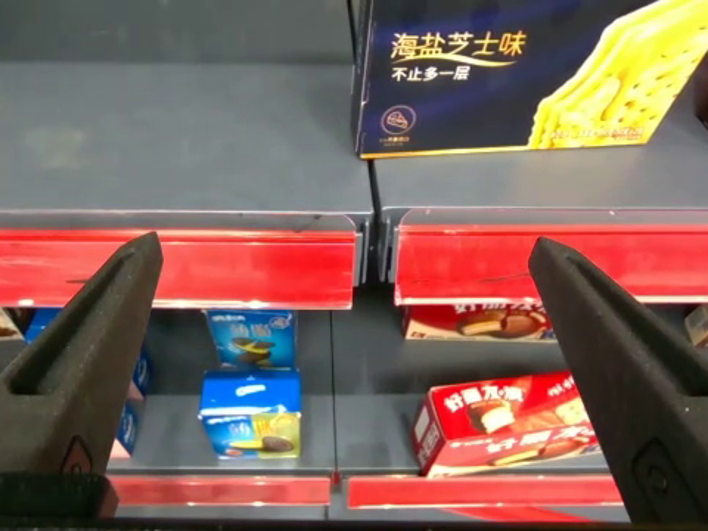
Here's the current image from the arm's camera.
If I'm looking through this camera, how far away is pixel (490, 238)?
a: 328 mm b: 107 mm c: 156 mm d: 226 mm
d
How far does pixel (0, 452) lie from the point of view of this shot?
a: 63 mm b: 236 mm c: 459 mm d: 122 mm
a
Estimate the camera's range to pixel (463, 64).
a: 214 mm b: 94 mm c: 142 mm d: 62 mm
a
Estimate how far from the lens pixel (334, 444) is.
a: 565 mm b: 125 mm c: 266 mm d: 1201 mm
a
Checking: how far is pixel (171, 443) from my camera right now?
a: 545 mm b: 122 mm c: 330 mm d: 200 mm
a
